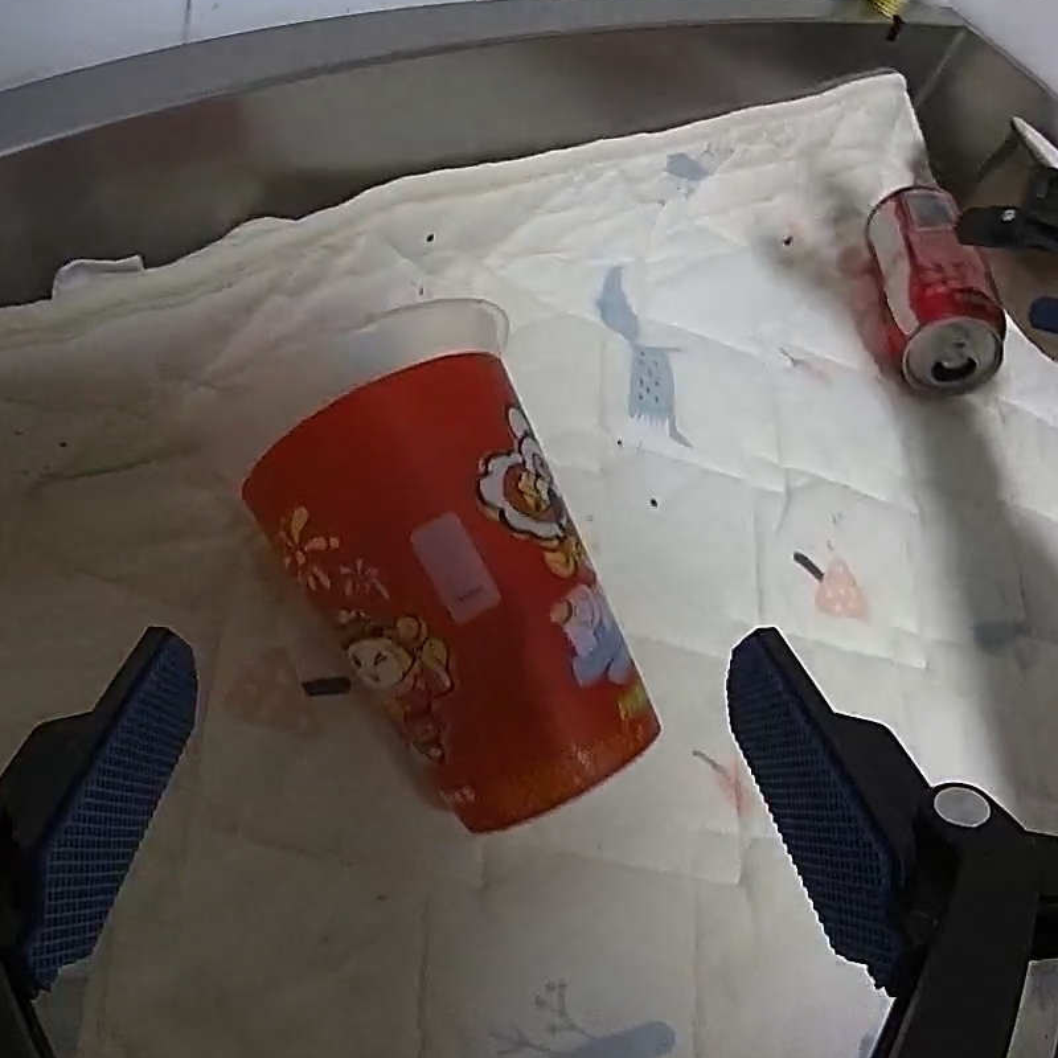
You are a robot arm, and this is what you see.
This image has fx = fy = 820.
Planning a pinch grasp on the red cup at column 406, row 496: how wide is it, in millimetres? 62 mm
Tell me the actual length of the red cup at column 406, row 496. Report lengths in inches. 5 in
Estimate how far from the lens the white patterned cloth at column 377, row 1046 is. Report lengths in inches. 6 in
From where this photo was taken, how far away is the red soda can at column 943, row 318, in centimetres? 33 cm
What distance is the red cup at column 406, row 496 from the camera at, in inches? 7 in
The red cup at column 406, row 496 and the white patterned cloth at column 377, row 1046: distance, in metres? 0.14 m
